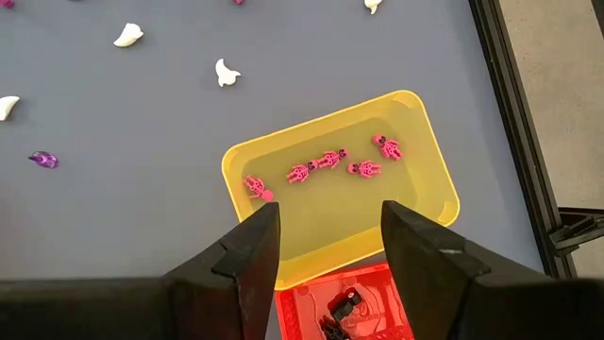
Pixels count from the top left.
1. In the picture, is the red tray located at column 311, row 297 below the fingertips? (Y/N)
Y
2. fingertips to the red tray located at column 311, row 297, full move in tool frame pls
right by 0.1 centimetres, then down by 17.9 centimetres, then forward by 15.3 centimetres
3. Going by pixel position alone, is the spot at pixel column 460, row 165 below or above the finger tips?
above
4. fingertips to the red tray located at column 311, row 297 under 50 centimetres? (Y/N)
Y
